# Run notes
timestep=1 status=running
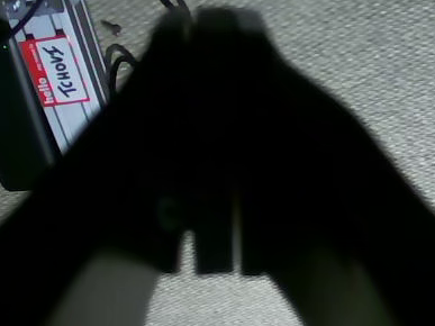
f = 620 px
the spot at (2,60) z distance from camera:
58.4 centimetres
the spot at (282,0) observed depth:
59.6 centimetres
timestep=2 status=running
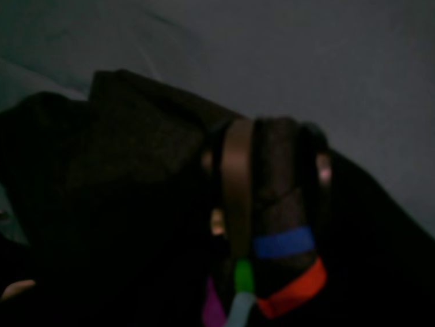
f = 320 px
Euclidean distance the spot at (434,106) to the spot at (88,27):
22.7 centimetres
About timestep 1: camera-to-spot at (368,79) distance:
64.6 centimetres
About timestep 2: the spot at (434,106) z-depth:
9.3 centimetres
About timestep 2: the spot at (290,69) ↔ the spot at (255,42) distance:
2.3 centimetres
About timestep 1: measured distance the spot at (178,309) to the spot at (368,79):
43.9 centimetres
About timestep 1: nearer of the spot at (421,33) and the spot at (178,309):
the spot at (421,33)
